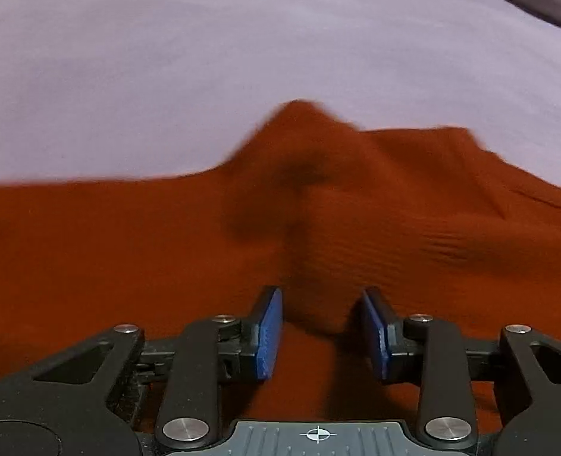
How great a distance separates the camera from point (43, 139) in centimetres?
20.5

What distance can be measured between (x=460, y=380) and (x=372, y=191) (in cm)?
12.4

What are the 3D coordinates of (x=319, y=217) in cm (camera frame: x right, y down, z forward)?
(1.5, -0.4, 17.3)

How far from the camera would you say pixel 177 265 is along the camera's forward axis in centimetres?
17.3

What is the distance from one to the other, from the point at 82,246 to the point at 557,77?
1.506 feet

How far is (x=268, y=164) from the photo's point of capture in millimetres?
196

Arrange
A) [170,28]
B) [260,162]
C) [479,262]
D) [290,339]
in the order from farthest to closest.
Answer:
1. [170,28]
2. [260,162]
3. [479,262]
4. [290,339]

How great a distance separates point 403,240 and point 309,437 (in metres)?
0.120

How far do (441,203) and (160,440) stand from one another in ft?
0.607

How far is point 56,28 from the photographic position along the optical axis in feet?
0.900

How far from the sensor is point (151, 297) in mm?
160

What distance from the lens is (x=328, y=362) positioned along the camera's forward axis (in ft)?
0.494

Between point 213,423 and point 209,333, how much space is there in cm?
3.4

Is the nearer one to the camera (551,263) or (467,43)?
(551,263)

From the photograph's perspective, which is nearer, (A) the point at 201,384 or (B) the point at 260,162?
(A) the point at 201,384

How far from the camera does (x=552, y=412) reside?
60 mm

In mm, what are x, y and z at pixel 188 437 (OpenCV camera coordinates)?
(-15, 33, 64)

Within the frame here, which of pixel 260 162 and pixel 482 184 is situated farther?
pixel 482 184

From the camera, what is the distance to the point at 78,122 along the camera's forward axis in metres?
0.217

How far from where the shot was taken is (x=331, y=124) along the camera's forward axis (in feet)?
0.667

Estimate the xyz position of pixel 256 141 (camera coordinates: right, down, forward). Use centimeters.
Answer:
(-1.1, -4.0, 20.9)

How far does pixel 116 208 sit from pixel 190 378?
0.122m

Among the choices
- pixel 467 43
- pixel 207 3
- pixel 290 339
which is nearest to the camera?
pixel 290 339
